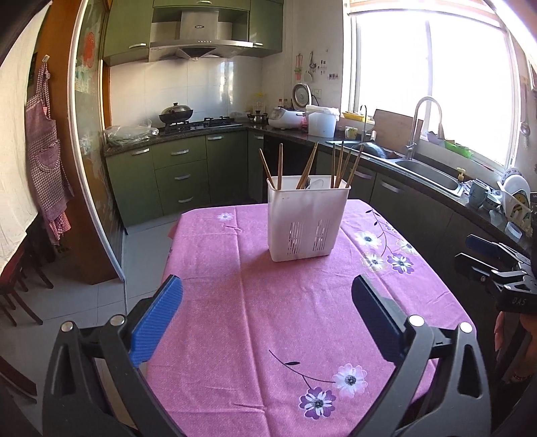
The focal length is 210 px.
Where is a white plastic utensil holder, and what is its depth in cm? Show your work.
Pixel: (307, 219)
Endpoints: (267, 219), (342, 217)
Apparent size = sqrt((342 - 267)**2 + (219 - 217)**2) = 75 px
Real size ~ 13.9 cm
Depth = focal length * real size / apparent size = 210 * 13.9 / 75 = 38.9 cm
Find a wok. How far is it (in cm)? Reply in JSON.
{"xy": [176, 114], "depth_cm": 147.2}
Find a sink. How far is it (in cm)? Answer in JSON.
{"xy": [426, 171], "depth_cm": 90.9}
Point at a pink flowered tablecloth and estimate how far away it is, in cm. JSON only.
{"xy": [268, 319], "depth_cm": 29.4}
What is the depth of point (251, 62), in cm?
188.6
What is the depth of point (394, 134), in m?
1.108
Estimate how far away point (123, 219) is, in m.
1.504
